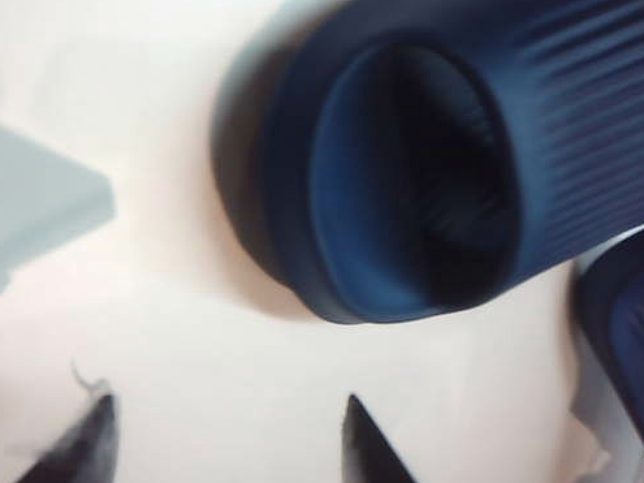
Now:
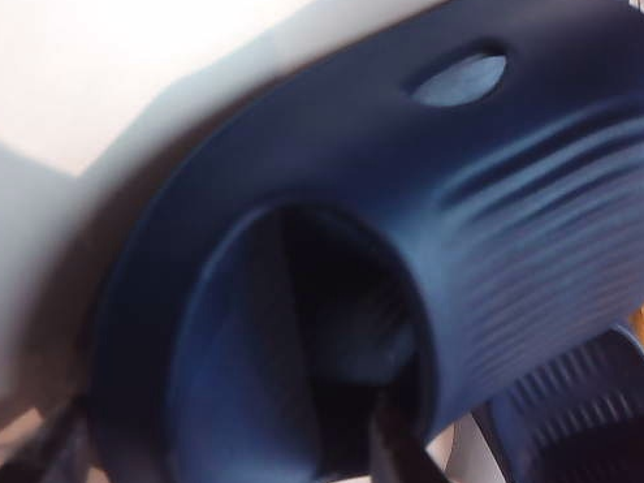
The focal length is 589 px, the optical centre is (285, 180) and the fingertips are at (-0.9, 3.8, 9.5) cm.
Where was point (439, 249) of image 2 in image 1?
[515, 75]
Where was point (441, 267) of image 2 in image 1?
[517, 89]
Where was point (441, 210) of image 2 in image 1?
[517, 47]
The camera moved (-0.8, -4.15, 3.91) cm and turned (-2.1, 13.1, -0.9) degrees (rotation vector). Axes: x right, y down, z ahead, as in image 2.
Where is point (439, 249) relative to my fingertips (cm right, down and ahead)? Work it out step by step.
Match in image 1: (515, 75)
Lens distortion: small
Corrected for the turn = (515, 75) rotated by (2.1, -13.1, 0.9) degrees = (373, 62)
Disparity in y = 62 - 249 = -187 px
Pixels from centre = 62 - 180 = -118 px
Depth = (focal length * move down - pixels from centre * move ahead) / disparity = (589 * (-4.15) - (-118) * 3.91) / (-187) = (-2444.35 - (-461.38)) / (-187) = -1982.97 / (-187) = 10.6 cm
Right of the camera = (x - centre x) * depth / focal length = (439 - 285) * 10.6 / 589 = 2.8 cm
Down from the camera = (y - centre y) * depth / focal length = (249 - 180) * 10.6 / 589 = 1.2 cm
Offset = (right, down, depth) - fingertips = (2.8, 1.2, 10.6) - (-0.9, 3.8, 9.5) = (3.7, -2.6, 1.1) cm
Between the fingers? no
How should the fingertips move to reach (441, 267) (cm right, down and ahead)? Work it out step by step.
Match in image 1: (517, 89)
Lens distortion: small
Corrected for the turn = (517, 89) rotated by (2.1, -13.1, 0.9) degrees = (374, 75)
Disparity in y = 75 - 267 = -192 px
Pixels from centre = 75 - 180 = -105 px
Depth = (focal length * move down - pixels from centre * move ahead) / disparity = (589 * (-4.15) - (-105) * 3.91) / (-192) = (-2444.35 - (-410.55)) / (-192) = -2033.8 / (-192) = 10.6 cm
Right of the camera = (x - centre x) * depth / focal length = (441 - 285) * 10.6 / 589 = 2.8 cm
Down from the camera = (y - centre y) * depth / focal length = (267 - 180) * 10.6 / 589 = 1.6 cm
Offset = (right, down, depth) - fingertips = (2.8, 1.6, 10.6) - (-0.9, 3.8, 9.5) = (3.7, -2.2, 1.1) cm
Between the fingers? no
